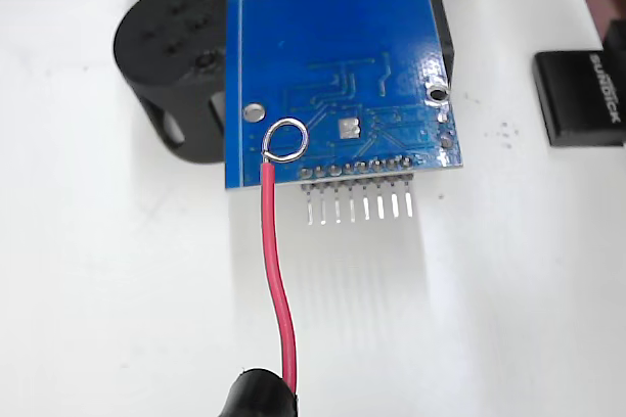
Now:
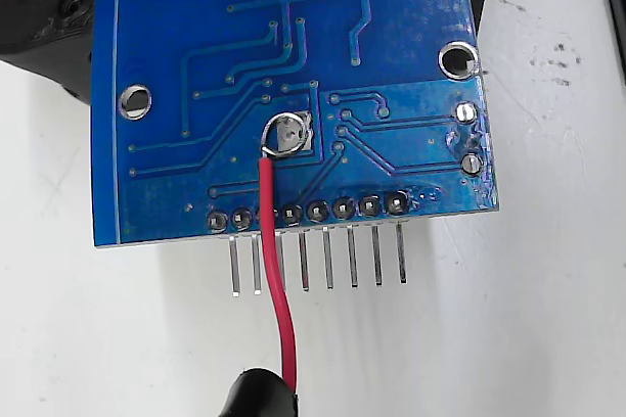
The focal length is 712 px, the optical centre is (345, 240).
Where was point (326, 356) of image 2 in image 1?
[350, 323]
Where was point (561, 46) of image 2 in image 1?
[504, 123]
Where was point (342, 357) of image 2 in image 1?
[361, 323]
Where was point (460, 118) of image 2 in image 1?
[439, 121]
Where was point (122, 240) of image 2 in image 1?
[244, 184]
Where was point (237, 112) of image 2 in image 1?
[316, 118]
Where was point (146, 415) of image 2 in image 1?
[212, 372]
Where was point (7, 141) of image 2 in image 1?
[112, 181]
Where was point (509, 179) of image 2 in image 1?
[472, 206]
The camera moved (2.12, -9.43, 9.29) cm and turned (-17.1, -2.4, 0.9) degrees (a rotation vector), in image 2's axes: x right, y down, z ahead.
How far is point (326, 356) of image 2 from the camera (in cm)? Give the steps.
In image 1: (350, 323)
Lens distortion: small
Corrected for the turn = (350, 323) rotated by (17.1, 2.4, -0.9) degrees = (380, 108)
Parallax in y = 108 - 356 = -248 px
Pixels from centre = 108 - 240 = -132 px
Depth = (focal length * move down - pixels from centre * move ahead) / parallax = (712 * (-9.43) - (-132) * 9.29) / (-248) = (-6714.16 - (-1226.28)) / (-248) = -5487.88 / (-248) = 22.1 cm
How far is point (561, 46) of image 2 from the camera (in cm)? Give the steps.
In image 1: (504, 123)
Lens distortion: too large to triangulate
Depth by eye ~ 21.6 cm
